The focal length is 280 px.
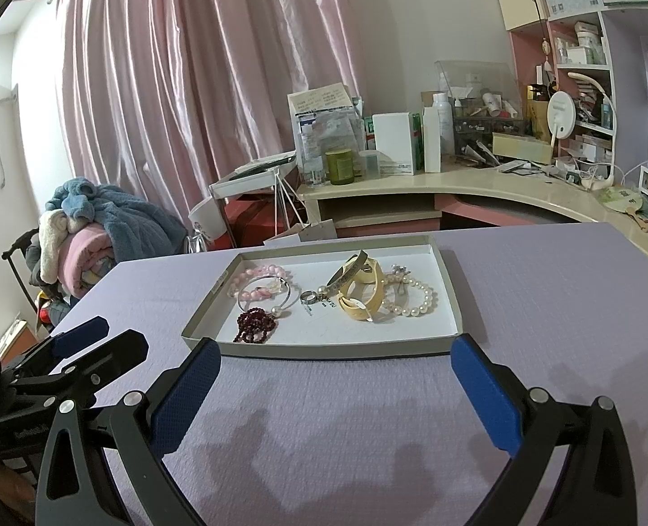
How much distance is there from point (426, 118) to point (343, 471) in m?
0.81

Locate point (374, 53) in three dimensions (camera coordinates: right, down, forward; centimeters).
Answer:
(18.3, -80.0, 82.7)

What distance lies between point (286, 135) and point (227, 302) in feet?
2.80

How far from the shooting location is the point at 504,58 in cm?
72.8

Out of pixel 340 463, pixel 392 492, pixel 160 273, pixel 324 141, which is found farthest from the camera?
pixel 324 141

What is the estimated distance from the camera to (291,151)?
1046mm

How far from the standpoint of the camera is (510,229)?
39.0 centimetres

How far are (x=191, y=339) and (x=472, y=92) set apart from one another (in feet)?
3.62

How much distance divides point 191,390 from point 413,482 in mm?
166

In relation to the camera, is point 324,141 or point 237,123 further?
point 237,123

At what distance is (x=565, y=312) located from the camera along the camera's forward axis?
0.730ft

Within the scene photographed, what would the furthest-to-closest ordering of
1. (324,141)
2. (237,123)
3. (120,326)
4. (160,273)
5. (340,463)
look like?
1. (237,123)
2. (324,141)
3. (160,273)
4. (120,326)
5. (340,463)

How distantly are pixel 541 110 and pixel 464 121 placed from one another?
1.058 ft

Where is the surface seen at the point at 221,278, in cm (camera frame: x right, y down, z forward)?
(-14.7, 2.3, 38.0)

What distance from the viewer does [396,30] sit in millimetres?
764

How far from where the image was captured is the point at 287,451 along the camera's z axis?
0.18m

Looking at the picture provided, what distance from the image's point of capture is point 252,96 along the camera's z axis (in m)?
0.90

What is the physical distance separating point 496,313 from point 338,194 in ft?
1.80

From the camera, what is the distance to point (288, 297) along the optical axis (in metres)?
0.35

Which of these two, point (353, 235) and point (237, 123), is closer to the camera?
point (353, 235)

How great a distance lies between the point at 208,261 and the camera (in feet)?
1.62

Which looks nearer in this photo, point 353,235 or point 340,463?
point 340,463

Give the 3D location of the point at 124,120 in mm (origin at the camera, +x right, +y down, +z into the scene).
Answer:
(-994, -694, 974)
